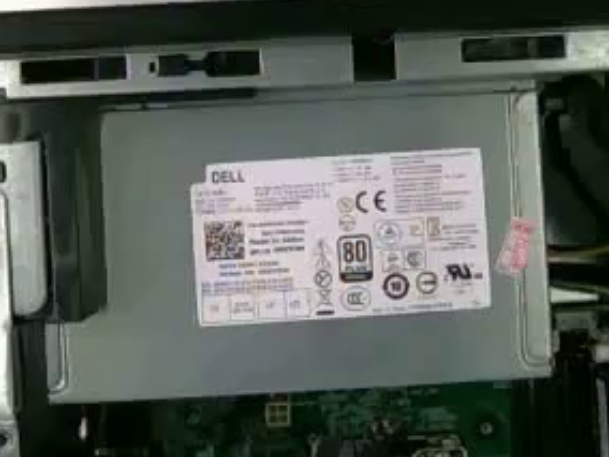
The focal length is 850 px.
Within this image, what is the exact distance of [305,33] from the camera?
211 mm

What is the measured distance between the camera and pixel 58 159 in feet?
0.702

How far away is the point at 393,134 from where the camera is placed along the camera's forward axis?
224mm

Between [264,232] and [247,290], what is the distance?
16mm

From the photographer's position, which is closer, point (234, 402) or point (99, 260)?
point (99, 260)

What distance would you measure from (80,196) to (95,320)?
0.109 feet

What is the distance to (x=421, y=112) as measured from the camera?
0.224m

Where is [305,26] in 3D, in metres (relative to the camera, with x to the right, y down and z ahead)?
(0.000, -0.051, 0.210)

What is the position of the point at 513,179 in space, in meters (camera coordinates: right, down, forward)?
(0.055, -0.013, 0.226)

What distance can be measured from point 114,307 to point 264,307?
39mm

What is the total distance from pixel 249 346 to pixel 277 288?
0.055 ft

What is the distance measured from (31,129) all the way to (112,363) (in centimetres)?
6.5

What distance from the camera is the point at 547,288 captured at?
228mm

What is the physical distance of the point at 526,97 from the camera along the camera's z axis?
0.224 metres

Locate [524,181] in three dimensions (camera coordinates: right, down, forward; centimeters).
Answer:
(5.8, -1.3, 22.6)

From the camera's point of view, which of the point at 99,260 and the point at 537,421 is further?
the point at 537,421

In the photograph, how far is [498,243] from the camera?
0.227 m

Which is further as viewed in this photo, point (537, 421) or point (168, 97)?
point (537, 421)

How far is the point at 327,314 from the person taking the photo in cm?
22.8

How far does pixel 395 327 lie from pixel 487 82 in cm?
6.9

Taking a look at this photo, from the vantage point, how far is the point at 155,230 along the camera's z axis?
0.225 m
